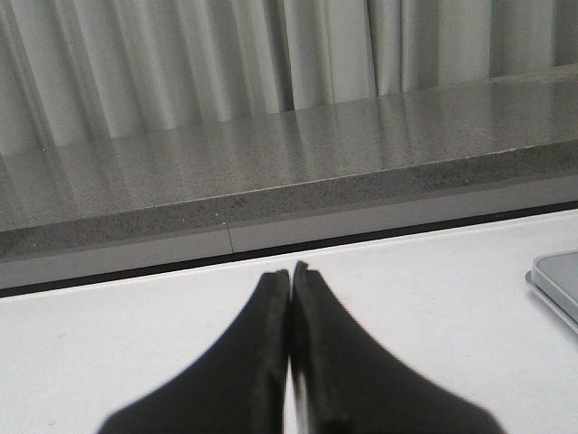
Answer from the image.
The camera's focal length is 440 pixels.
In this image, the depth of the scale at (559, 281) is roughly 388 millimetres.
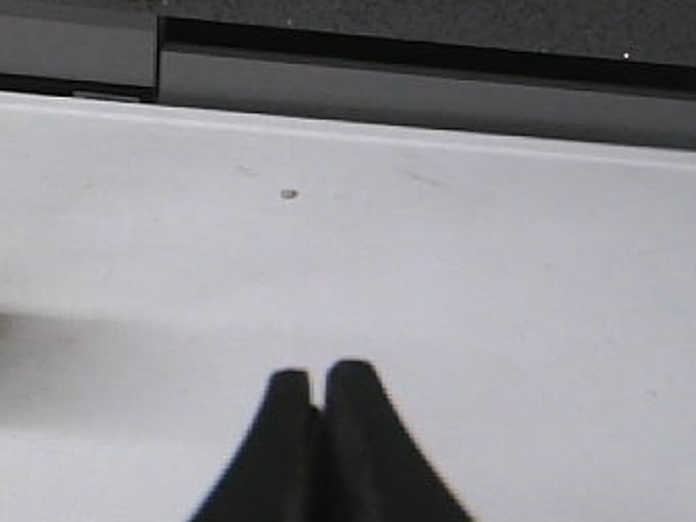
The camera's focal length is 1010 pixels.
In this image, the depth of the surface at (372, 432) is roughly 98 millimetres.
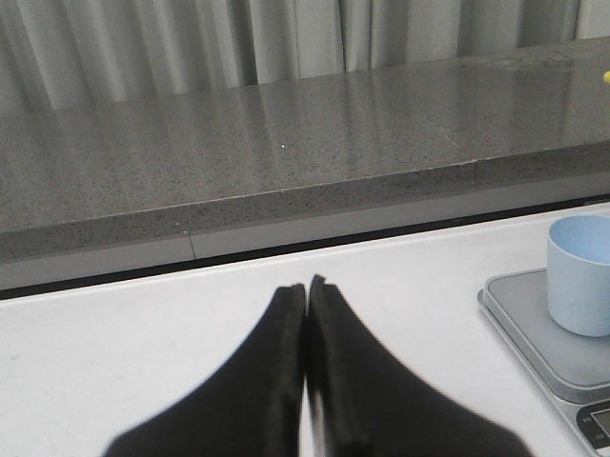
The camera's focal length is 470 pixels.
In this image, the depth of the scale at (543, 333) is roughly 406 millimetres.
